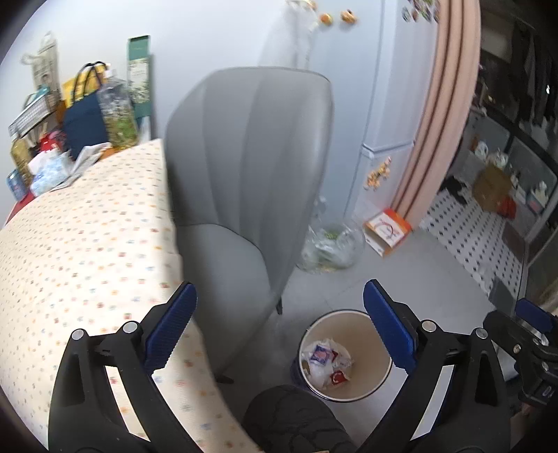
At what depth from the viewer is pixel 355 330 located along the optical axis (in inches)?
20.81

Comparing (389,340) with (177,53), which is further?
(177,53)

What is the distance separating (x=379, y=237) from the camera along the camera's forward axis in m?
1.091

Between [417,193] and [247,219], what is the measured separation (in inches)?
40.52

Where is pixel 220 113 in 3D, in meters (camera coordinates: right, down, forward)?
(-0.148, -0.278, 0.481)

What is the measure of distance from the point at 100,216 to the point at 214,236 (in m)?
0.383

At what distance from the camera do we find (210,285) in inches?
20.05

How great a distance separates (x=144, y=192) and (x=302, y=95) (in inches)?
12.93

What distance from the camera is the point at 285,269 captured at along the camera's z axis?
0.460 m

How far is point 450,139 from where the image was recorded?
742mm

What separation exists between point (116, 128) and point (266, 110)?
1.268ft

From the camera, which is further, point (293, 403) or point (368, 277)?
point (368, 277)

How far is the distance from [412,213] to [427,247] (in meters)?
0.273

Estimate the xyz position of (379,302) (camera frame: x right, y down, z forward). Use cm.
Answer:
(4.9, 3.9, 9.1)

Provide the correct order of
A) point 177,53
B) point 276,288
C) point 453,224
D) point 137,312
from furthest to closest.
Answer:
point 453,224 > point 177,53 > point 276,288 > point 137,312

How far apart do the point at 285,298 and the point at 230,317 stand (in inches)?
20.45

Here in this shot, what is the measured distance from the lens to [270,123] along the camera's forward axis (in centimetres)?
42.0

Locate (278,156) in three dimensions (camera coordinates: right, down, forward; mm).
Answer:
(0, -134, 421)

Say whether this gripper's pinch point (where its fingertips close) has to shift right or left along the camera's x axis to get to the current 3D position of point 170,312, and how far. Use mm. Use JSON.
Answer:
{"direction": "left", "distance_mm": 47}

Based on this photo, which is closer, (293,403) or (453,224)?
(293,403)

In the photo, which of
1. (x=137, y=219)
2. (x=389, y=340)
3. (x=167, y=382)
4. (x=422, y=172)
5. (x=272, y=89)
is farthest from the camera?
(x=422, y=172)

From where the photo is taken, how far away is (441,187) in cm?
165.5

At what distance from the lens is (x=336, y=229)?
92.4 cm

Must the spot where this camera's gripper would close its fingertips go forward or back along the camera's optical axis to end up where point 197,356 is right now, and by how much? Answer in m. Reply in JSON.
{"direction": "forward", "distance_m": 0.036}

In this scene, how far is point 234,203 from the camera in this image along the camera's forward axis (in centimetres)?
58.8

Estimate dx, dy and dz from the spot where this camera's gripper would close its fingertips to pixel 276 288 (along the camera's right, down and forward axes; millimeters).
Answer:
(-5, 122, 368)

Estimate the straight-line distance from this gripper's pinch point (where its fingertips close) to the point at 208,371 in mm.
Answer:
138
